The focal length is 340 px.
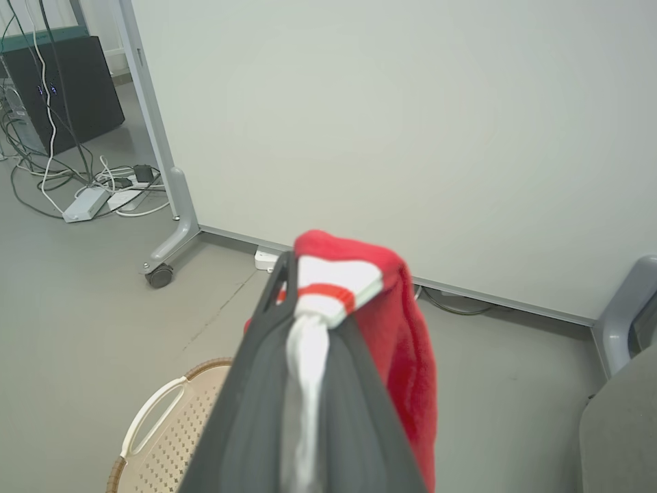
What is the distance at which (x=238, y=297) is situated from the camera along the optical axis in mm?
787

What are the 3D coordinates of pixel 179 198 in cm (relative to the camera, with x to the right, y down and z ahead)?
(-38.4, -12.2, 83.4)

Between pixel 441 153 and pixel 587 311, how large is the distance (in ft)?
1.346

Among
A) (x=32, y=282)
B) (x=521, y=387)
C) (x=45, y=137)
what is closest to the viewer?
(x=521, y=387)

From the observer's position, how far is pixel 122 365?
63.6cm

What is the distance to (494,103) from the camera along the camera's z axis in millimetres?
494

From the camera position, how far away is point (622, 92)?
17.15 inches

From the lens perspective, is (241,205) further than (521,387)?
Yes

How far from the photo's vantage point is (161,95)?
0.690m

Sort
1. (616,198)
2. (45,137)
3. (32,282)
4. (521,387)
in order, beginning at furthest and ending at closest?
(45,137), (32,282), (521,387), (616,198)

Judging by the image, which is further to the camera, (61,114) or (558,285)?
(61,114)

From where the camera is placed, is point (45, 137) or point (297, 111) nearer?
point (297, 111)

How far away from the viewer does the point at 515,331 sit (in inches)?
28.51

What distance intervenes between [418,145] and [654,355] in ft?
1.331

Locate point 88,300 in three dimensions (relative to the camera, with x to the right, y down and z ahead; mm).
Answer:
(-588, 132, 771)

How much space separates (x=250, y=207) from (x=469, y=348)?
0.564 metres

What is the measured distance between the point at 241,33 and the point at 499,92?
426 mm

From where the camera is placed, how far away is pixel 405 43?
48.8 centimetres

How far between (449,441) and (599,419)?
0.711 ft

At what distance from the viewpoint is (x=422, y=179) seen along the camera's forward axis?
60.1 centimetres

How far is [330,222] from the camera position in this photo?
72.7 centimetres

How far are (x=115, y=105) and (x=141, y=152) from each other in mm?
538

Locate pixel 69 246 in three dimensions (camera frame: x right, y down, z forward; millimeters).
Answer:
(-783, -1, 945)
